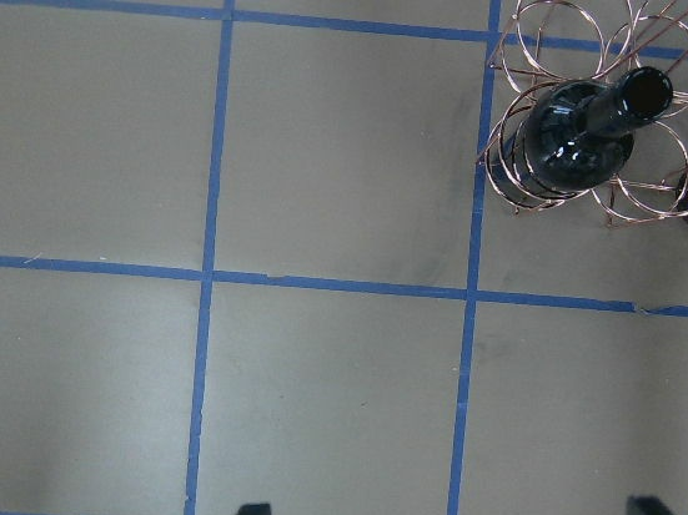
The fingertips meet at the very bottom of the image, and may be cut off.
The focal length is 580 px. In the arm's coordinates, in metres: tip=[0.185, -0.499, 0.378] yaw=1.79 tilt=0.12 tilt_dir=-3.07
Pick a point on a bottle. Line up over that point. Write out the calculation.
Bottle: pixel (572, 142)
Where the gripper would land: (410, 372)
Offset right in the image ≈ 0.097 m
Offset up in the image ≈ 0.159 m
Image right, in the arm's axes = (cos(yaw), sin(yaw)) = (cos(1.79), sin(1.79)) = (-0.217, 0.976)
Image up, in the arm's axes = (-sin(yaw), cos(yaw)) = (-0.976, -0.217)
Move = offset right * image right + offset up * image up = 0.097 * (-0.217, 0.976) + 0.159 * (-0.976, -0.217) = (-0.176, 0.060) m
Target = tip + move = (0.185, -0.499) + (-0.176, 0.060) = (0.009, -0.439) m
Distance to move = sqrt((-0.176)^2 + 0.060^2) = 0.186 m
Already lined up (within 0.02 m)? 0.186 >= 0.02, so no
